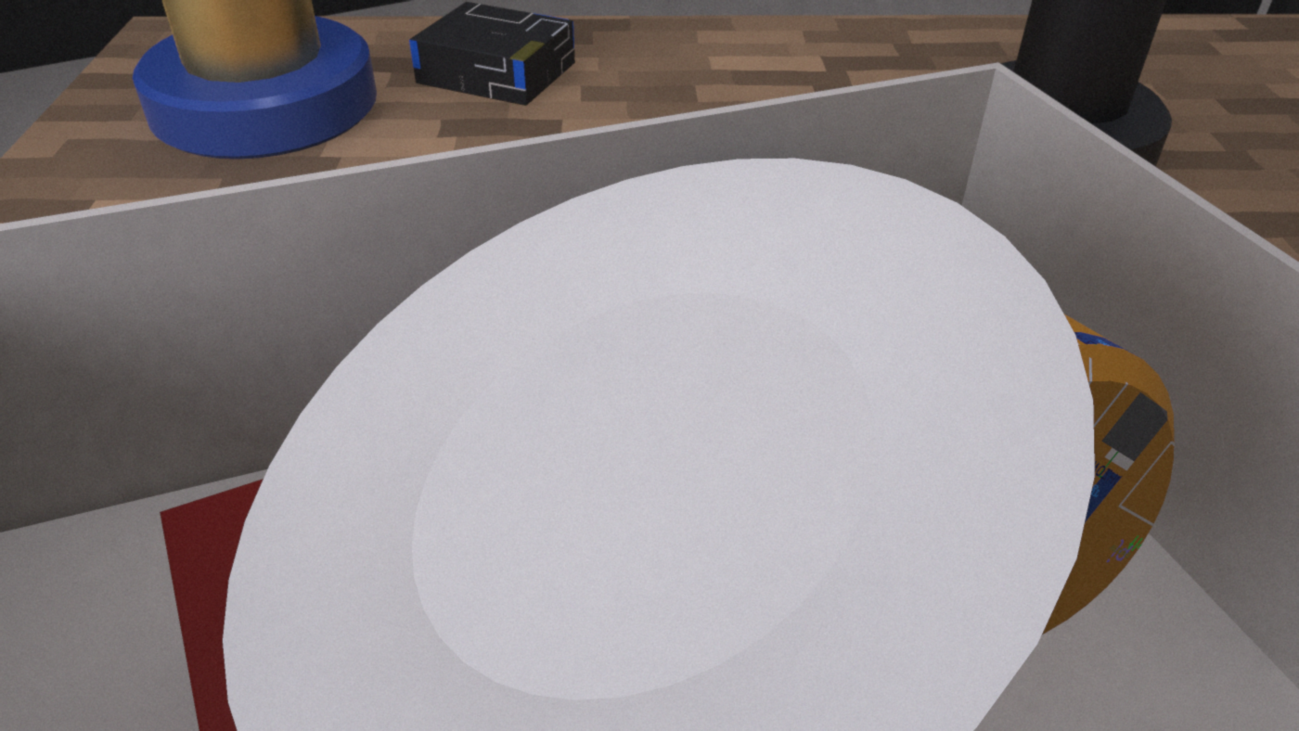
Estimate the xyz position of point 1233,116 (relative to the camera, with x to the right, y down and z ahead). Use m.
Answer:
(0.362, -0.155, 0.616)

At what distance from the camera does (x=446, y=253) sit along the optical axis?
34.6cm

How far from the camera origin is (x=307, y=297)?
337mm

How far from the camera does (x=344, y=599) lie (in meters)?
0.23

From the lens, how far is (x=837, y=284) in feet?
0.80

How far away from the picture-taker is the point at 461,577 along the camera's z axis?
22.9cm

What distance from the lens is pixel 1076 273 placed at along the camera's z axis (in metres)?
0.36

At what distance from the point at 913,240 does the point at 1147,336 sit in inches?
5.73

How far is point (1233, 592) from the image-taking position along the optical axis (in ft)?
1.07

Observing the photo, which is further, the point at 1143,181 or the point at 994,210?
the point at 994,210

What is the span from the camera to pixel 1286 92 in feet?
2.11

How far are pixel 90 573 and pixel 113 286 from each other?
0.338 feet

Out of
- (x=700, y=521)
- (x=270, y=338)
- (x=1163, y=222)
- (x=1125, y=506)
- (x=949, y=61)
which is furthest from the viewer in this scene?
(x=949, y=61)

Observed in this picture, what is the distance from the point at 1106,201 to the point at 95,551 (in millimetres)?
371

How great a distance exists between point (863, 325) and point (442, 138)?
40.8 cm

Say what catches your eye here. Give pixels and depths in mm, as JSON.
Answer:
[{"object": "plate", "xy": [679, 475], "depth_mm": 227}]

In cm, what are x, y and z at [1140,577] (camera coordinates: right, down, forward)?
(17.0, 7.3, 34.3)
